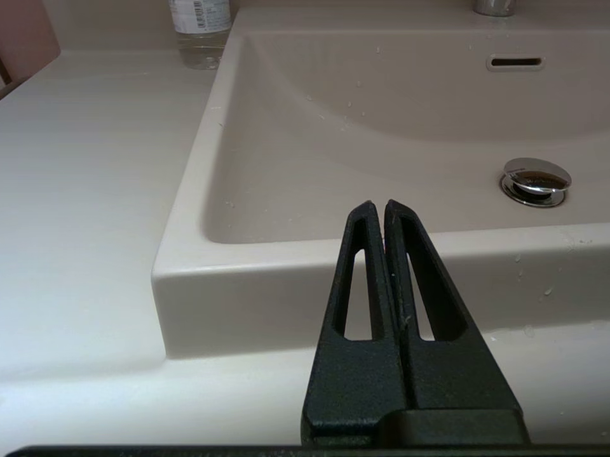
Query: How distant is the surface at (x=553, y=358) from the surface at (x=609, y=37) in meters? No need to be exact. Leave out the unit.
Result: 0.44
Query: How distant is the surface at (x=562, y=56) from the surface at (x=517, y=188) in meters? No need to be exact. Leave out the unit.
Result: 0.18
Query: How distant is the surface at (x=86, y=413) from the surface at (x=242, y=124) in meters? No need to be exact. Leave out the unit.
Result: 0.20
